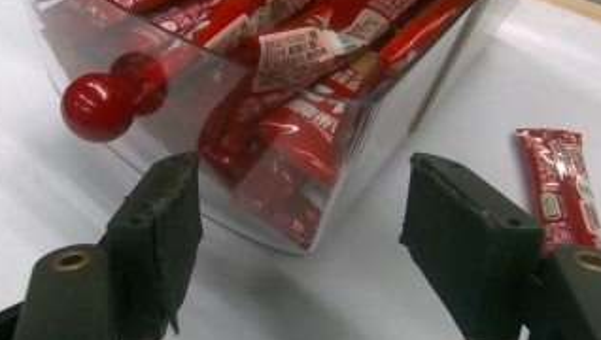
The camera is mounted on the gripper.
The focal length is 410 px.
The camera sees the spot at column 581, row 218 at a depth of 16 centimetres.
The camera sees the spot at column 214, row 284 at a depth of 14 centimetres.
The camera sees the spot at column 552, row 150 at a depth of 19 centimetres.
